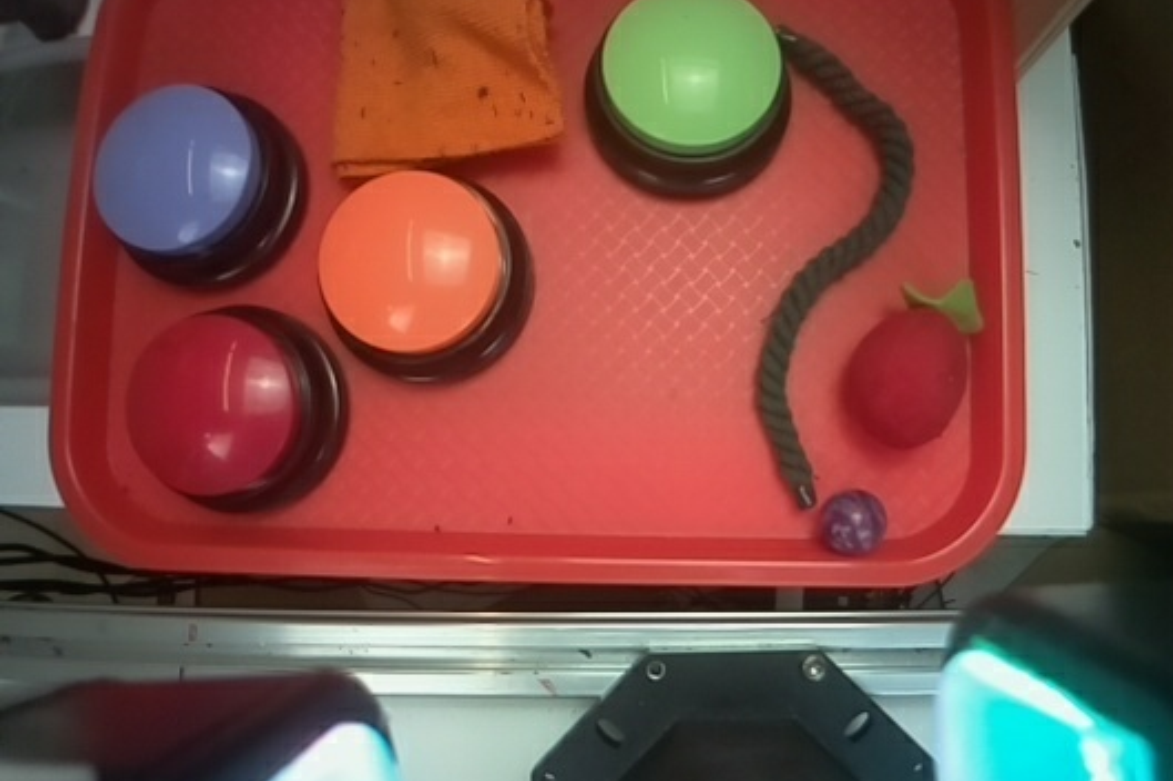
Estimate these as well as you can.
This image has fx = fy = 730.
### Pushing the red button located at x=220, y=402 leftward: does that bring it nearer the image centre?
no

### Suppose the camera were aimed squarely at the red strawberry toy. Which way, left or right, should it pan to center the blue button located at x=185, y=176?
left

### Hauling the red button located at x=220, y=402 over to the orange button located at x=417, y=265, which side of the red button located at x=220, y=402 is the leading side, right or left?
right

### Which has fewer pixel columns between it and the image's right edge: the blue button located at x=185, y=176 or the orange button located at x=417, y=265?
the orange button

